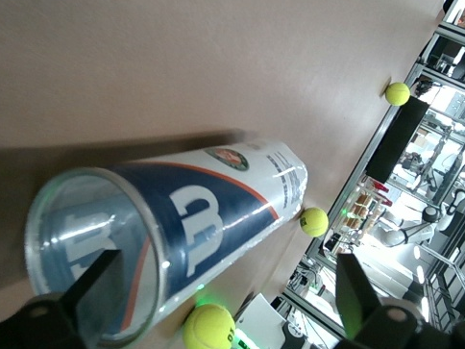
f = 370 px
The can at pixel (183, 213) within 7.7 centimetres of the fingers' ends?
yes
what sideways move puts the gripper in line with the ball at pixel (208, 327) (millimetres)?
left 46 millimetres
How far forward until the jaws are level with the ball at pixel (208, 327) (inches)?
approximately 10.9 inches
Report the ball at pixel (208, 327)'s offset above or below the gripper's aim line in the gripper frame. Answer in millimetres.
down 202 millimetres
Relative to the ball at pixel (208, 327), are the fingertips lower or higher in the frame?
higher
